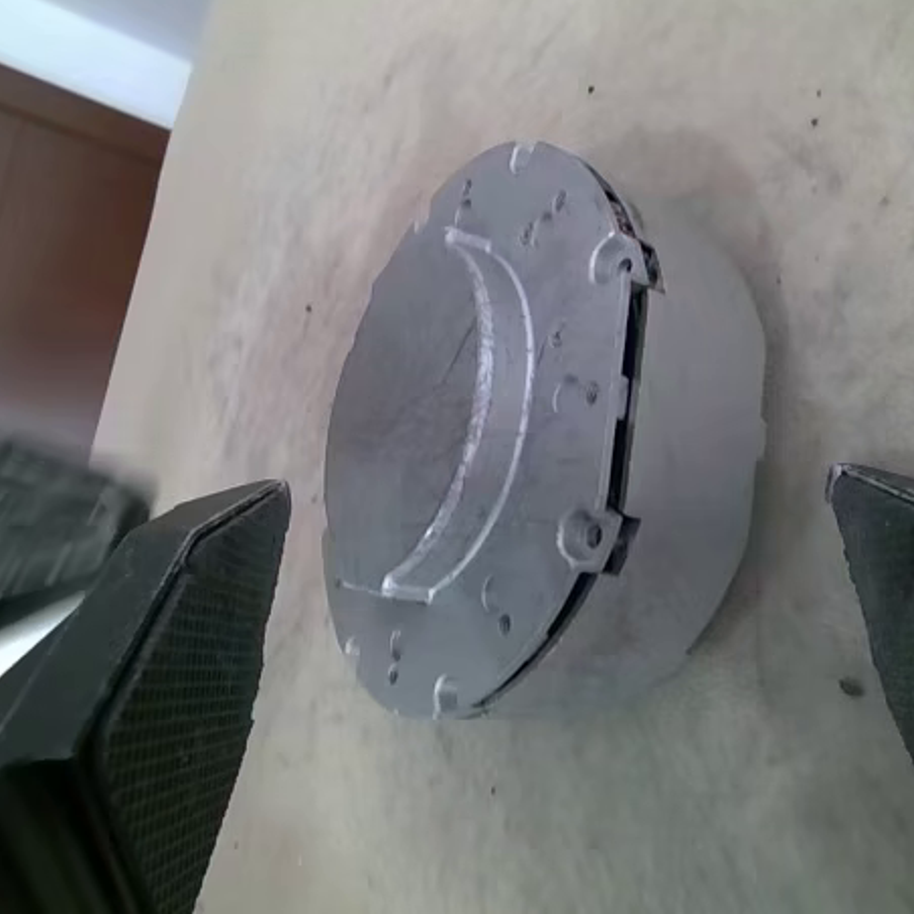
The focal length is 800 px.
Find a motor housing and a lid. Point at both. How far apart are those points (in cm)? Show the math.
Motor housing: pixel (700, 468), depth ~ 9.7 cm
Lid: pixel (460, 417), depth ~ 11.2 cm
Difference in the image plane ~ 3.0 cm
Depth difference = 11.2 - 9.7 = 1.5 cm
Distance = sqrt(difference in the image plane**2 + depth difference**2) = sqrt(3.0**2 + 1.5**2) = 3.4 cm
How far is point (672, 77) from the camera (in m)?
0.143
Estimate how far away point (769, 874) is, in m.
0.102
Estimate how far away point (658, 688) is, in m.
0.122
